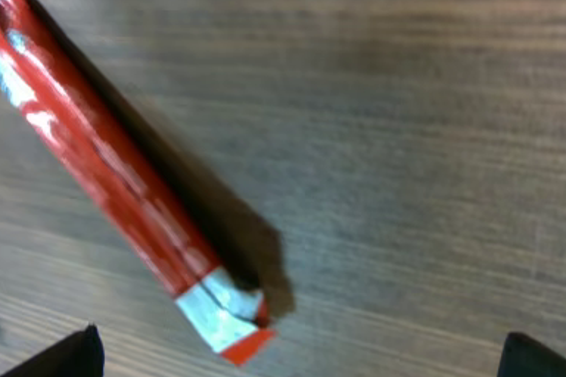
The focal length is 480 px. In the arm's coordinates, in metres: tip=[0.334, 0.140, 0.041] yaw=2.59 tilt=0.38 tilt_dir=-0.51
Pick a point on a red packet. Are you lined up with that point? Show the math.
Red packet: pixel (47, 90)
Going straight down, the gripper lands at: (366, 229)
Offset right in the picture ≈ -0.103 m
Offset up in the picture ≈ 0.033 m
Picture right, in the arm's axes = (cos(yaw), sin(yaw)) = (cos(2.59), sin(2.59)) = (-0.852, 0.524)
Picture up, in the arm's axes = (-sin(yaw), cos(yaw)) = (-0.524, -0.852)
Move = offset right * picture right + offset up * picture up = -0.103 * (-0.852, 0.524) + 0.033 * (-0.524, -0.852) = (0.070, -0.082) m
Target = tip + move = (0.334, 0.140) + (0.070, -0.082) = (0.404, 0.058) m
Length of the move = sqrt(0.070^2 + (-0.082)^2) = 0.108 m
Lined up (within 0.02 m)? 0.108 >= 0.02, so no
